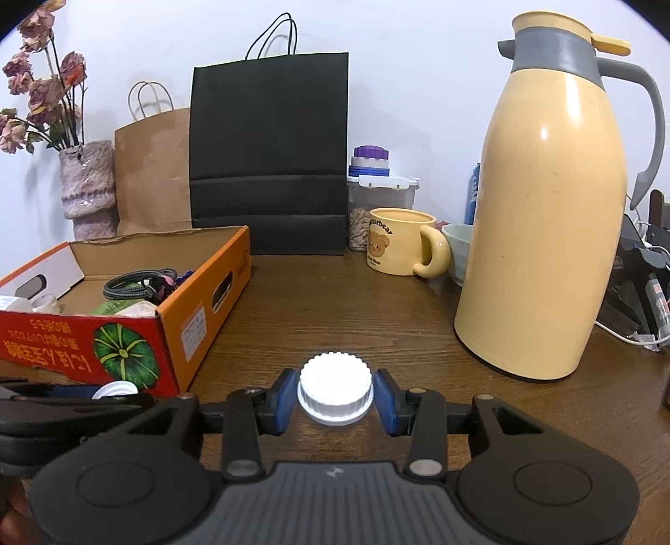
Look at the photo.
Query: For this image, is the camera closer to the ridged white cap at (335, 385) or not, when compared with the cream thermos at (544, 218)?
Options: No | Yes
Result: Yes
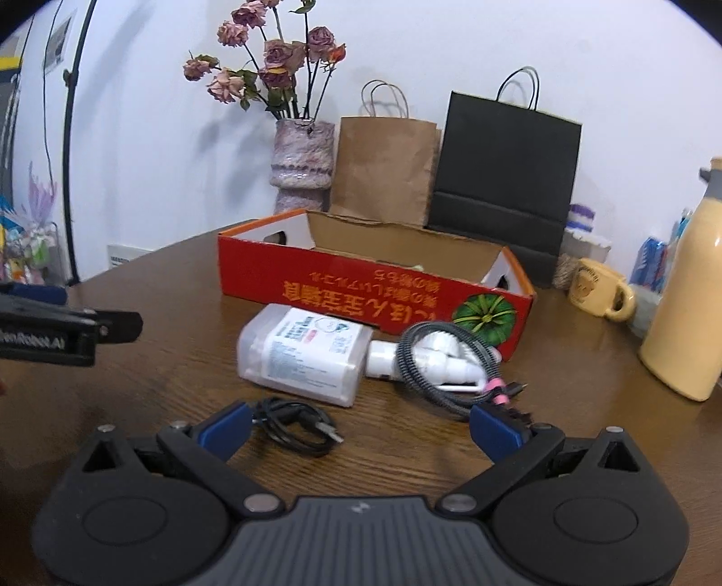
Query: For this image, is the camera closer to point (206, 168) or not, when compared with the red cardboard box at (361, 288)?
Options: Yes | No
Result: No
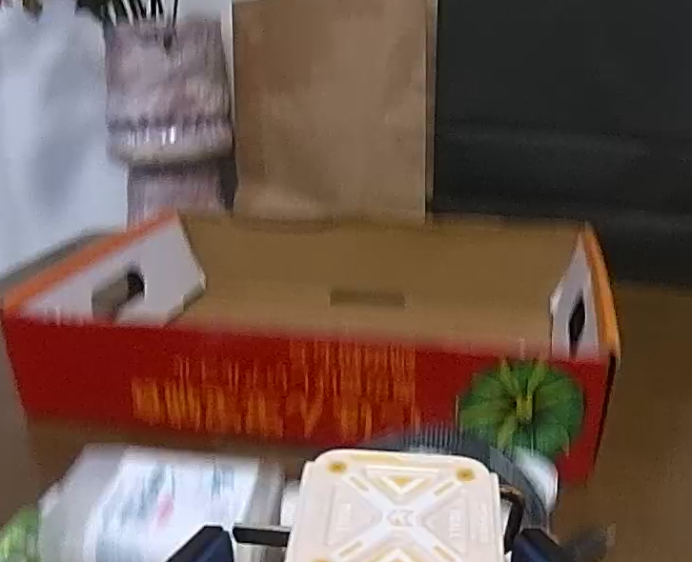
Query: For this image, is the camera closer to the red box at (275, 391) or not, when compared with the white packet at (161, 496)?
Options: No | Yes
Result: No
